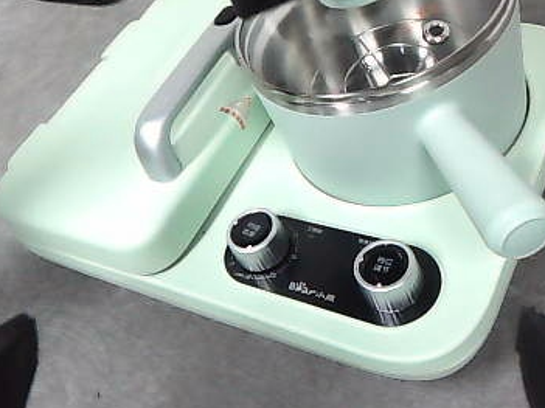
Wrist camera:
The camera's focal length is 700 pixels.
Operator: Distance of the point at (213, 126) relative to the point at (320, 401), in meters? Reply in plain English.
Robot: roughly 0.183 m
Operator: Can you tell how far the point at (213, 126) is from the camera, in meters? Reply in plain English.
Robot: 0.455 m.
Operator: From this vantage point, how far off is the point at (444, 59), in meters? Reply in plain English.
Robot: That's 0.335 m.
